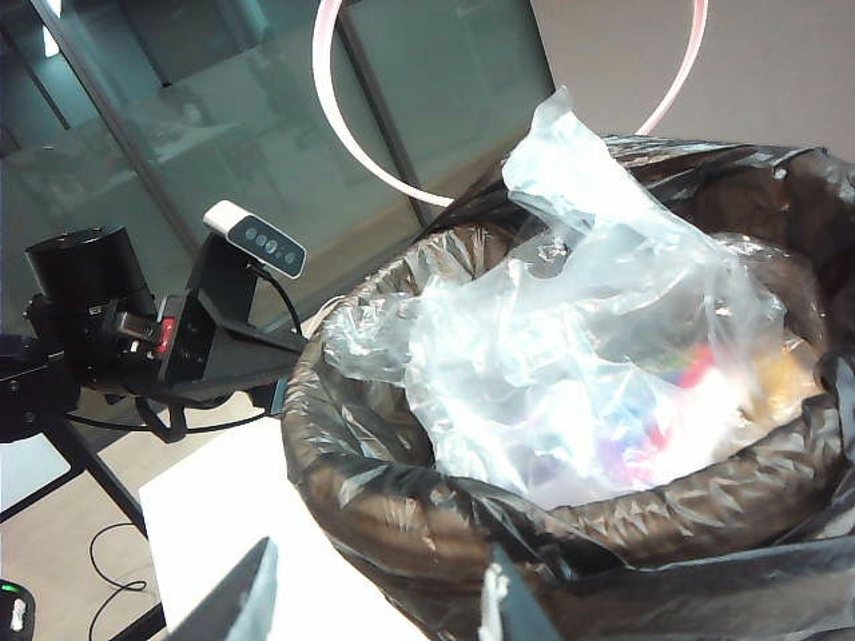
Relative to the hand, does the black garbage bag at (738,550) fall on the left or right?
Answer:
The answer is right.
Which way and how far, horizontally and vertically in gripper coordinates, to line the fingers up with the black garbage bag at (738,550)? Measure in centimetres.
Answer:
Move 7.7 centimetres right and 3.6 centimetres down.
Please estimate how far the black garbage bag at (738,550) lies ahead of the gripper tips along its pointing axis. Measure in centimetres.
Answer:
Roughly 3.1 centimetres ahead of the tips.
